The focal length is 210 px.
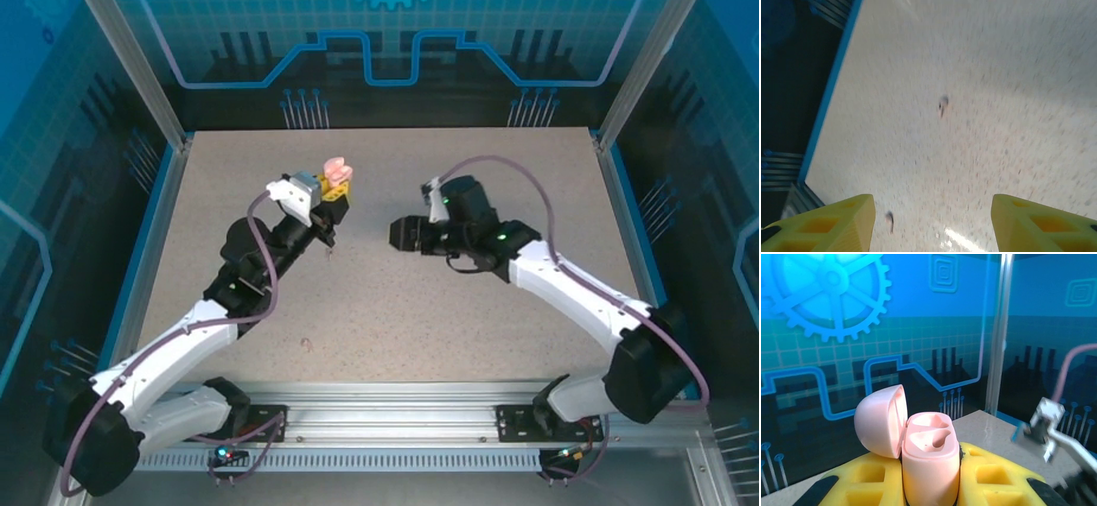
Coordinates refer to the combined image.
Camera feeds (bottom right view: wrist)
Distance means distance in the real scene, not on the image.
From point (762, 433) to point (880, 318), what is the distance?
0.388m

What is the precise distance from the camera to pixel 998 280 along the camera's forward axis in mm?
773

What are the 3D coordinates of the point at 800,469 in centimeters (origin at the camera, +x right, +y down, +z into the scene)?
(-33.1, 23.2, 51.9)

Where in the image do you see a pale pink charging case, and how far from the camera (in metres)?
(929, 464), 0.061 metres

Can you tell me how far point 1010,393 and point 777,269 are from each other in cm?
83.4

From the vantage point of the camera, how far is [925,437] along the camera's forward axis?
0.253 feet

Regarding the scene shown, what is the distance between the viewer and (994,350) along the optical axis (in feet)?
2.798

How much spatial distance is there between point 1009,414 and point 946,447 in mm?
893

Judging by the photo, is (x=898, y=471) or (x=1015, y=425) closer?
(x=898, y=471)

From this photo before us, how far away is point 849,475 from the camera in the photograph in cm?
6.4

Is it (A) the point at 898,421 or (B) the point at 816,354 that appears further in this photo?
(B) the point at 816,354

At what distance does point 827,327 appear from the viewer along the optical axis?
482 mm

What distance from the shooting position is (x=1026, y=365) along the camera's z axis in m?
0.775

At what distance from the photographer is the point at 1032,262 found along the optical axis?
0.689m

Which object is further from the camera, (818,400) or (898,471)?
(818,400)

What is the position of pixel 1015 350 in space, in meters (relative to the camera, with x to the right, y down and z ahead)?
(0.339, -0.117, 0.800)

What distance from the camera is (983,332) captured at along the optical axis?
806 mm

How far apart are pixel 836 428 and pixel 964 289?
0.594 meters
